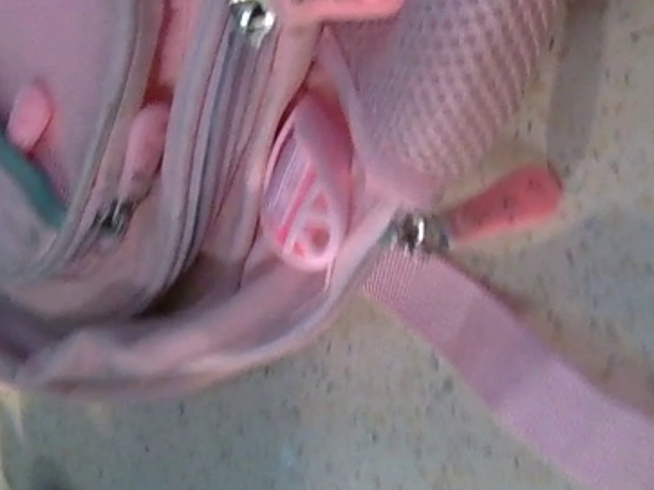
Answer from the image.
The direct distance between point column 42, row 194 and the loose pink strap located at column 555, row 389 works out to 16.2 cm.
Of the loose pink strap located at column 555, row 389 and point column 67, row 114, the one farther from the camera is point column 67, row 114.
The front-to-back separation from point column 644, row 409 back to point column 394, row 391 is 5.6 cm.
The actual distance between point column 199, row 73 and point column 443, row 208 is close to 6.6 cm.
